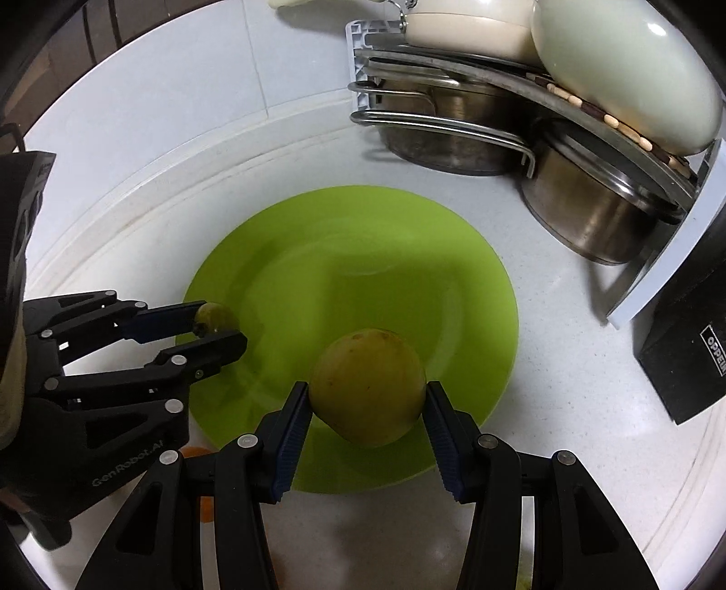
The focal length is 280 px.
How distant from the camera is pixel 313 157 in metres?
0.302

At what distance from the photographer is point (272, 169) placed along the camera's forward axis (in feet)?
0.974

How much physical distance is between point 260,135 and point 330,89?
0.121 metres

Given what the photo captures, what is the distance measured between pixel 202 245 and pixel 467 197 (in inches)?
10.20

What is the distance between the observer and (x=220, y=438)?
121 mm

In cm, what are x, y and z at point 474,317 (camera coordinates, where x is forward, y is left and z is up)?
(15.6, -6.2, -0.4)

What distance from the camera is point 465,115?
0.198m

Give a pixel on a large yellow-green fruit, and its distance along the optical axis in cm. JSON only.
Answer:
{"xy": [368, 386], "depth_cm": 9.8}

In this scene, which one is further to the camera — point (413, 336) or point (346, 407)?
point (413, 336)

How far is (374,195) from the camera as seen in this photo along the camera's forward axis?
21.5cm

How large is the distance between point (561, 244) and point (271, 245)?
9.80 inches

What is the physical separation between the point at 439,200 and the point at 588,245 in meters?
0.144

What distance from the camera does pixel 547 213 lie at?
200 millimetres

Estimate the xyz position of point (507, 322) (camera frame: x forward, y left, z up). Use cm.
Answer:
(14.5, -8.0, -0.7)

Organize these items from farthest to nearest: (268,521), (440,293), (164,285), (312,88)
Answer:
1. (312,88)
2. (164,285)
3. (440,293)
4. (268,521)

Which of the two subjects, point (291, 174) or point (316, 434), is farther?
point (291, 174)

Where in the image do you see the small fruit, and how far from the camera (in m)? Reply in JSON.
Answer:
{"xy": [216, 314], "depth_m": 0.140}

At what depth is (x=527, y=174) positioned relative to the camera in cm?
20.5

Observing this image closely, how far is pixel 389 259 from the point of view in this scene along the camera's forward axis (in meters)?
0.195
